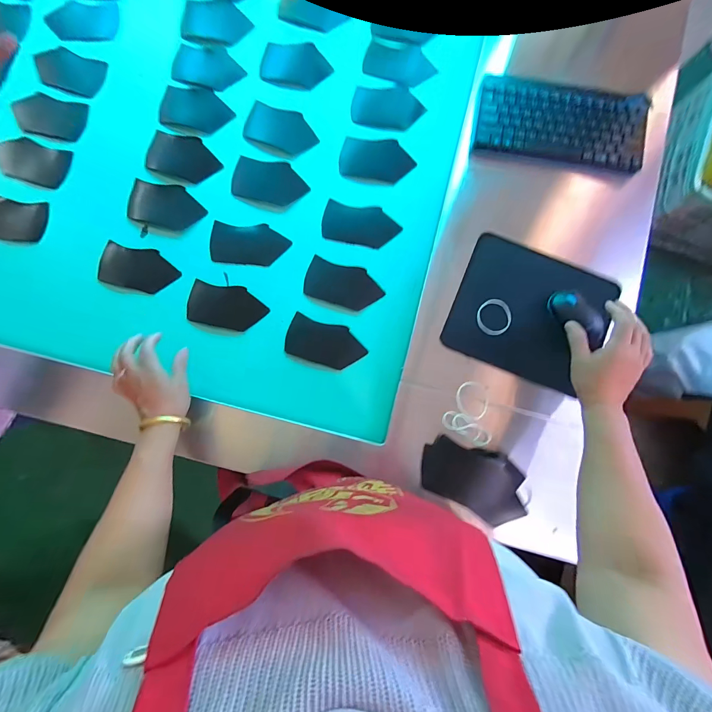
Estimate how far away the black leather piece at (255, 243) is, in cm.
58.6
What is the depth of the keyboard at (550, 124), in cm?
56.9
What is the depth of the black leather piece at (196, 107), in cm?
61.0
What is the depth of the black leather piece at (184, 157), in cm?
59.6
